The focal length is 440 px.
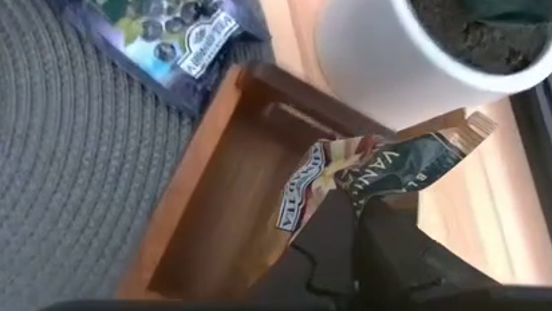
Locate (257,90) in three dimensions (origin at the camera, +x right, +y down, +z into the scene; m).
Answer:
(-0.006, -0.023, 0.152)

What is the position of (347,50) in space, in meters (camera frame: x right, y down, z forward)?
(0.033, -0.048, 0.196)

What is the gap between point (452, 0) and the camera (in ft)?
0.532

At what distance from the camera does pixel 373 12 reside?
0.562ft

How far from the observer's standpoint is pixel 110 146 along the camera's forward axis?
184 mm

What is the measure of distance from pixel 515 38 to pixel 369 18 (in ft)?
0.195

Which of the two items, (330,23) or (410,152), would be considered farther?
(330,23)

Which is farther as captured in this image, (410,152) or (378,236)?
(410,152)

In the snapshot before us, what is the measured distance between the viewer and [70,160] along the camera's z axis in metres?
0.179

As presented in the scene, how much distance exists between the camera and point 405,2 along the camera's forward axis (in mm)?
156

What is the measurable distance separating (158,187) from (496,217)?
0.180 metres

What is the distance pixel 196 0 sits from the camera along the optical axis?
191 millimetres

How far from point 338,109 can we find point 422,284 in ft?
0.325

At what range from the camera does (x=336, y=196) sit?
0.100 m

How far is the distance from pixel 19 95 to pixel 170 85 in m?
0.058

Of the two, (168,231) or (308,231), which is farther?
(168,231)

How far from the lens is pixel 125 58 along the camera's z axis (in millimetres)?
184
